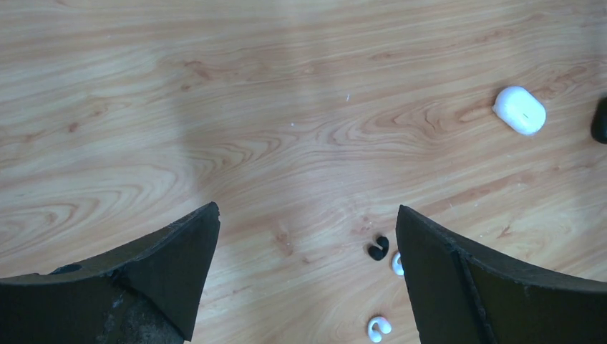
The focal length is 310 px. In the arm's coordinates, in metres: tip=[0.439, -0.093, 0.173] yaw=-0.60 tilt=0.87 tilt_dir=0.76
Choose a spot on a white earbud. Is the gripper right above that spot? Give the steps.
White earbud: pixel (378, 320)
Where the gripper would land: (267, 184)
Error right in the picture: about 0.124 m
Error up in the picture: about -0.154 m
Picture right, in the arm's axes = (cos(yaw), sin(yaw)) = (cos(-0.60), sin(-0.60)) = (0.825, -0.565)
Picture up, in the arm's axes = (-sin(yaw), cos(yaw)) = (0.565, 0.825)
Move = error right * picture right + error up * picture up = 0.124 * (0.825, -0.565) + (-0.154) * (0.565, 0.825) = (0.015, -0.197) m
Goal = tip + move = (0.439, -0.093) + (0.015, -0.197) = (0.454, -0.290) m
Length of the move = sqrt(0.015^2 + (-0.197)^2) = 0.198 m
Lined up (within 0.02 m)? 0.198 >= 0.02, so no
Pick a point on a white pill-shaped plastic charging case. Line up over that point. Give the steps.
White pill-shaped plastic charging case: pixel (519, 109)
Where the gripper would land: (267, 184)
Error right in the picture: about 0.281 m
Error up in the picture: about 0.085 m
Picture right, in the arm's axes = (cos(yaw), sin(yaw)) = (cos(-0.60), sin(-0.60)) = (0.825, -0.565)
Picture up, in the arm's axes = (-sin(yaw), cos(yaw)) = (0.565, 0.825)
Move = error right * picture right + error up * picture up = 0.281 * (0.825, -0.565) + 0.085 * (0.565, 0.825) = (0.280, -0.089) m
Goal = tip + move = (0.439, -0.093) + (0.280, -0.089) = (0.719, -0.182) m
Length of the move = sqrt(0.280^2 + (-0.089)^2) = 0.294 m
Lined up before moving (within 0.02 m)? 0.294 >= 0.02, so no
